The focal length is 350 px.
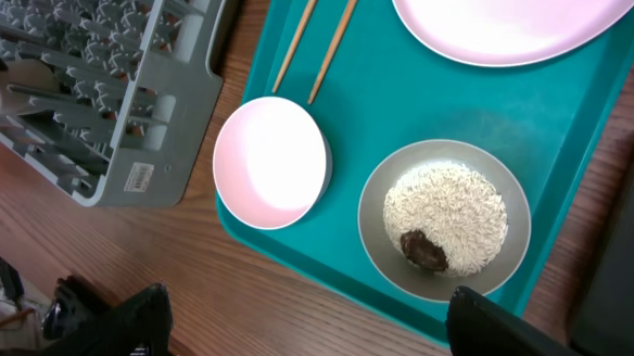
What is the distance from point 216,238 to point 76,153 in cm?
21.8

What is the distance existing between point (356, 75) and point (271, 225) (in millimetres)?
160

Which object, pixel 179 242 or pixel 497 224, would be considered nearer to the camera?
pixel 497 224

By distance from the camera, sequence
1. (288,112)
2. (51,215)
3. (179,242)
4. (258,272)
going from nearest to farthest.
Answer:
(288,112) → (258,272) → (179,242) → (51,215)

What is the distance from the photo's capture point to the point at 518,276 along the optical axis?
275mm

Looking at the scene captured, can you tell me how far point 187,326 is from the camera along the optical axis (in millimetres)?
420

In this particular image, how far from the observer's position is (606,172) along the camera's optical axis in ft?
0.852

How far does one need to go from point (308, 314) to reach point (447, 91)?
0.248 m

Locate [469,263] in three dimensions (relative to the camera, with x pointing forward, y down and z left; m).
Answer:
(0.276, 0.066, -0.118)

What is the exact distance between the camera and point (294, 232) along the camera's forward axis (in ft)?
1.178

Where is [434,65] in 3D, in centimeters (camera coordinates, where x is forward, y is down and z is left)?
(30.5, -9.7, -10.1)

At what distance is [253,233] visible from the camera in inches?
14.71

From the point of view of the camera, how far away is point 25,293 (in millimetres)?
1984

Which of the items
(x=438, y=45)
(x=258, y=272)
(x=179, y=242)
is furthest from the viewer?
(x=179, y=242)

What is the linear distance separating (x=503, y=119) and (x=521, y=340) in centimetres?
25.7

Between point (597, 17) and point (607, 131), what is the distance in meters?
0.081

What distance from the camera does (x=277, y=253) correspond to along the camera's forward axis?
356 mm

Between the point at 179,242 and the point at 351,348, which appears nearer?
the point at 351,348

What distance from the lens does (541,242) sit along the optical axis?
0.264 meters

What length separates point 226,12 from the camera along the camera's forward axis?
369 millimetres

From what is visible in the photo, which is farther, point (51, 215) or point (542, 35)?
point (51, 215)

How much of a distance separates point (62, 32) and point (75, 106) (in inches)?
5.09

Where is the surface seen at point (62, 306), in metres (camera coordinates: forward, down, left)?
(0.474, 0.178, 0.352)
